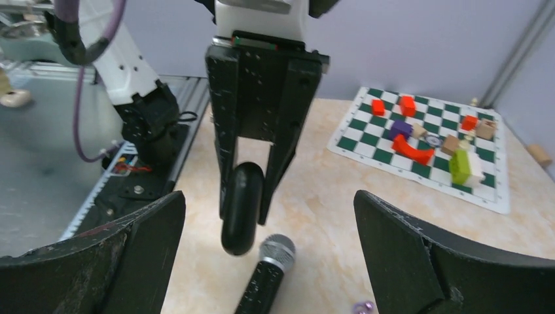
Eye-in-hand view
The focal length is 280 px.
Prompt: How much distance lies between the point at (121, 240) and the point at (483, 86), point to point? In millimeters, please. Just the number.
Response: 899

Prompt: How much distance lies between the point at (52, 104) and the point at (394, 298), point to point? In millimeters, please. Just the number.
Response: 803

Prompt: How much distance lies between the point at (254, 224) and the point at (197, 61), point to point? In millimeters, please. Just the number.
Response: 641

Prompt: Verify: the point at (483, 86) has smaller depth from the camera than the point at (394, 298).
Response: nope

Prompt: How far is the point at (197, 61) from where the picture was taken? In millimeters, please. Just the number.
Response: 729

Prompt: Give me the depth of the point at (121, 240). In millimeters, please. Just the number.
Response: 86

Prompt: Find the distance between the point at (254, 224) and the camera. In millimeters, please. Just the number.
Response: 195

